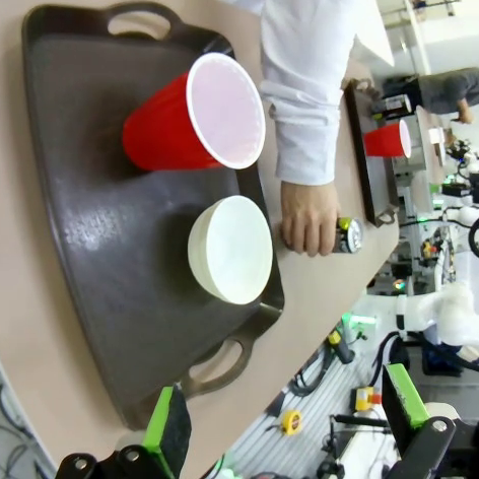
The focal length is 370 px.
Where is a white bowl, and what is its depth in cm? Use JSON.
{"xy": [230, 249], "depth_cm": 37.6}
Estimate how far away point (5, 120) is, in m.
0.221
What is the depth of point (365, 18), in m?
1.212
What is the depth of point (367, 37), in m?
1.188
